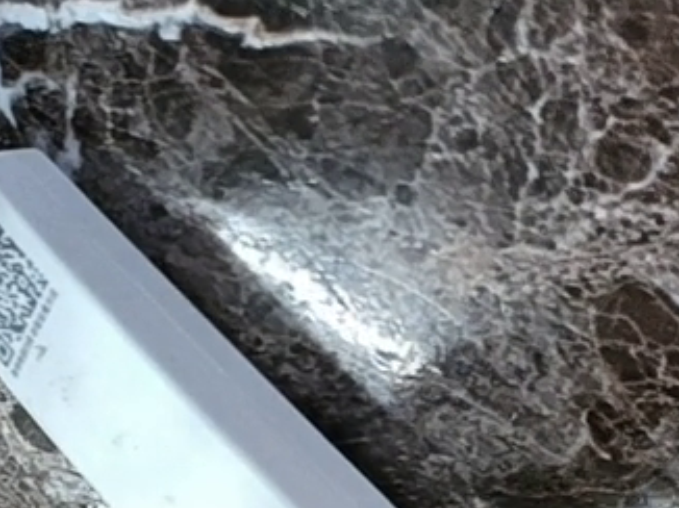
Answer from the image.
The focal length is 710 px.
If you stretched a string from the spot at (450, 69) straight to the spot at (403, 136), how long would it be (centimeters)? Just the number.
1.3

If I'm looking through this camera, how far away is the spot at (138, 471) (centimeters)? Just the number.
11.6

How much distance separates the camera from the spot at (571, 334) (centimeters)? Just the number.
10.2

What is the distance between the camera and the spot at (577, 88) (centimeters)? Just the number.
9.4

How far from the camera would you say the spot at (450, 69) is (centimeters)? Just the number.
10.1

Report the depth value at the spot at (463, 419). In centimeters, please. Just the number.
11.2

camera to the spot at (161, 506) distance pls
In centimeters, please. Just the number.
11.6

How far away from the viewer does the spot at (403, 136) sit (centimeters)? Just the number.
10.7

